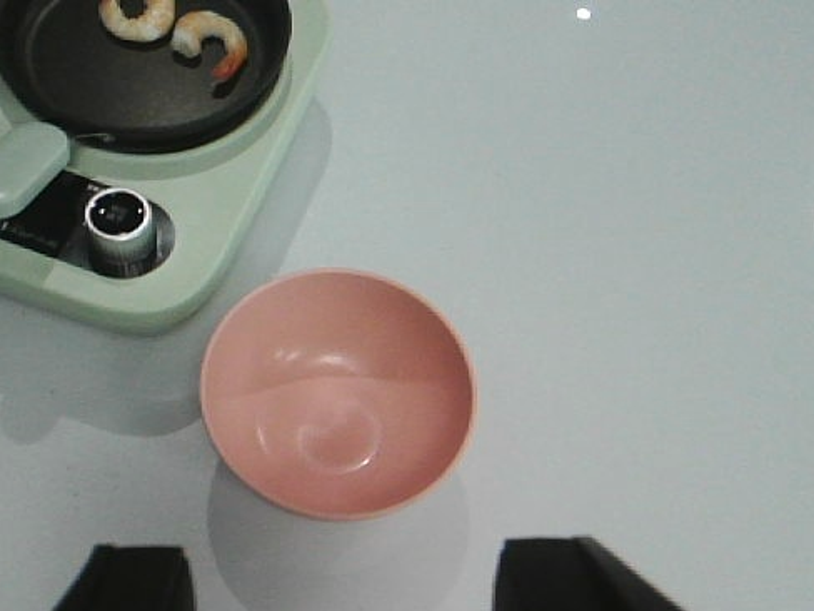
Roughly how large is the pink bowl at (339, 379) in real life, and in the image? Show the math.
Real span ≈ 13.5 cm
Opposite edges: (200, 393), (474, 393)
Span in the image = 474 - 200 = 274 px
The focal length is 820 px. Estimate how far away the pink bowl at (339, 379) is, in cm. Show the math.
Depth = focal length × real span / span in the image = 820 × 13.5 / 274 = 40.4 cm
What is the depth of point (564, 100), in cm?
56.4
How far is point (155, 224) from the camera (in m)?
0.420
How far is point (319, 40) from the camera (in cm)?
48.9
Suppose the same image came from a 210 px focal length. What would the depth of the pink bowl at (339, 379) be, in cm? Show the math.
Depth = focal length × real span / span in the image = 210 × 13.5 / 274 = 10.3 cm
